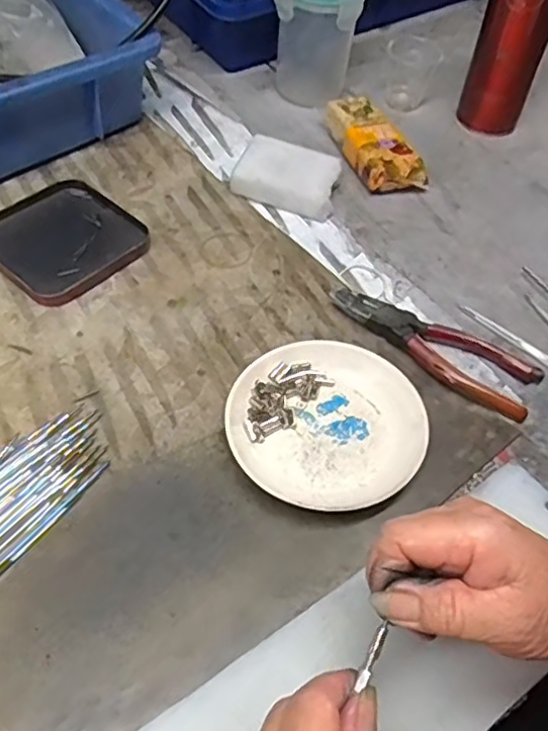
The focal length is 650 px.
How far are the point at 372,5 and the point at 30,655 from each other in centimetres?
67.7

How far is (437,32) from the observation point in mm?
745

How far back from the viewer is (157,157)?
22.05 inches

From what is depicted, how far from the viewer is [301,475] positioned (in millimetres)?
379

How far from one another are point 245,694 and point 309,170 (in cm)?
39.0

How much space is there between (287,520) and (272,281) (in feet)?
0.623

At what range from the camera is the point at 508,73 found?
0.571 m

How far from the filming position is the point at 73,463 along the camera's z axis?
14.69 inches

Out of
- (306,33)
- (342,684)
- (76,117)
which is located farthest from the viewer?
(306,33)

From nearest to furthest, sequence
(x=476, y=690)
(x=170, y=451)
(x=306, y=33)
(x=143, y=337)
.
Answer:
(x=476, y=690) < (x=170, y=451) < (x=143, y=337) < (x=306, y=33)

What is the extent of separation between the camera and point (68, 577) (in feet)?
1.100

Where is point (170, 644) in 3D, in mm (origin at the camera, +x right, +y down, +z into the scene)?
(-52, 140, 318)

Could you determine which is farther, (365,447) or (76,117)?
(76,117)

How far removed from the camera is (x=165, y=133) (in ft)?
1.893

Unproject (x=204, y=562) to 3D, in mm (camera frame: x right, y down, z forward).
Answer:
(-38, 108, 347)

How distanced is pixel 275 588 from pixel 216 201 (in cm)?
32.0

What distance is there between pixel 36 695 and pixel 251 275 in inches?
12.04

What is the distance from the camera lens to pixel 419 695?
301mm

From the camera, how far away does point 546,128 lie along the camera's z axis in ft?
2.092

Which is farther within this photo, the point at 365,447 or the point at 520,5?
the point at 520,5

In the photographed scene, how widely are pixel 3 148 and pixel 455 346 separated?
37.6 centimetres

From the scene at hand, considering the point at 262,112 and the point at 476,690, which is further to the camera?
the point at 262,112

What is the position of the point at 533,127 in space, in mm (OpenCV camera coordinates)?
(250, -228, 637)
